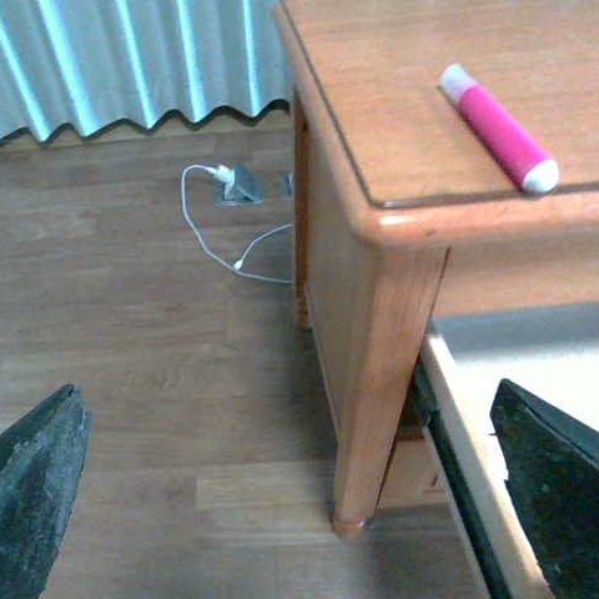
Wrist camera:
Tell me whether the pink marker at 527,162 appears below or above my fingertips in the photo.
above
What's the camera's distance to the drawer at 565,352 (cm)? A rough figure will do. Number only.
42
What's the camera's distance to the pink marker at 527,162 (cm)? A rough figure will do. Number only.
25
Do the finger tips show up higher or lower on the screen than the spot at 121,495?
higher
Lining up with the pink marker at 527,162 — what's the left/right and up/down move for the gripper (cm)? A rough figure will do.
right by 14 / up by 1
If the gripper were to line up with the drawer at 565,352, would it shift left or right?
right
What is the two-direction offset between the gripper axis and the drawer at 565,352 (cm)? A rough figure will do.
right by 27 / down by 17
